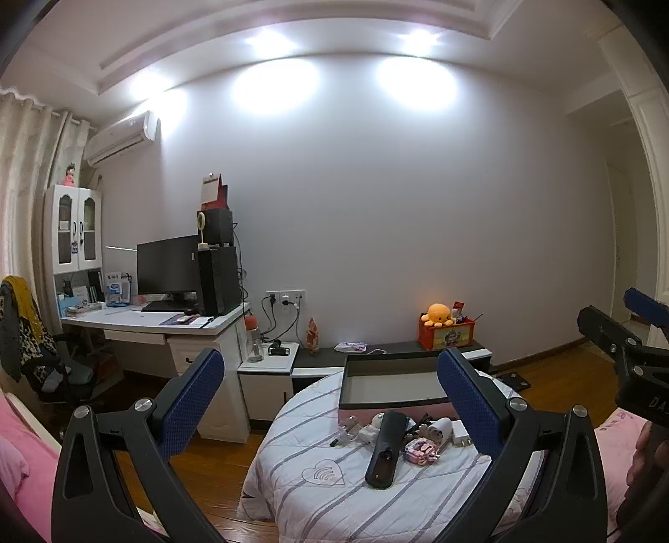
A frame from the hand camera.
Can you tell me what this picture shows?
It shows a bedroom with a computer desk, an air conditioner on the wall and a cloth-covered surface holding an open box and small items, with black gripper parts in the foreground.

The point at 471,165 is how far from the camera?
About 150 centimeters.

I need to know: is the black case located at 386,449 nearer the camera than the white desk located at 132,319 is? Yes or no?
Yes.

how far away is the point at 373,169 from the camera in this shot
That's 151 centimeters.

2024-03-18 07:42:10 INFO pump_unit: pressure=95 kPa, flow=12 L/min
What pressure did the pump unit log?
The pump unit logged a pressure of 95 kPa.

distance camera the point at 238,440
It's roughly 116 centimeters from the lens.

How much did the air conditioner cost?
Can't tell from the photo

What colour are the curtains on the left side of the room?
Cream or beige

